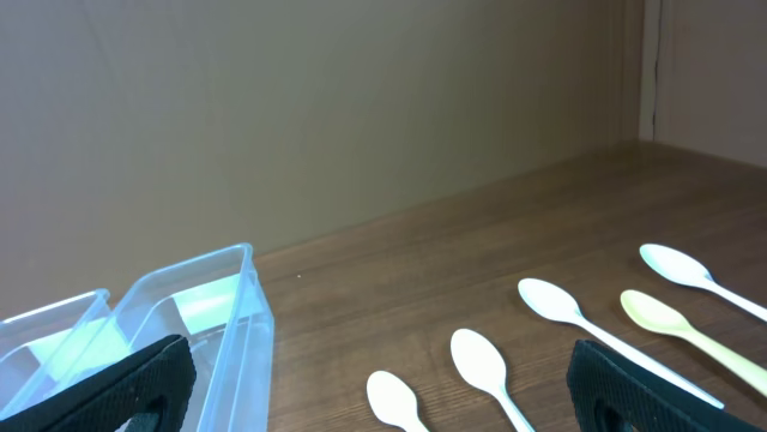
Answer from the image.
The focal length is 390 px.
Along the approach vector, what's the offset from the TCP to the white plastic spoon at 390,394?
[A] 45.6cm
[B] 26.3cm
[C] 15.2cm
C
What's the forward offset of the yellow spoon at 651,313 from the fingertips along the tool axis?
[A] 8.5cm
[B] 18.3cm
B
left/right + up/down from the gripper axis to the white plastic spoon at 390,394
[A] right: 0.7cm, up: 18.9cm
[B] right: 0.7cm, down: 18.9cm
B
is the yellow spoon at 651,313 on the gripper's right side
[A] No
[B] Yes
B
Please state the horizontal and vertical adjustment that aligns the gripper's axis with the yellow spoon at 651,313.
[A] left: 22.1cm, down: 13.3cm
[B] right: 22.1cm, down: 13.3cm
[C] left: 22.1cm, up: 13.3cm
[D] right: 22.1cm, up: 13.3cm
B
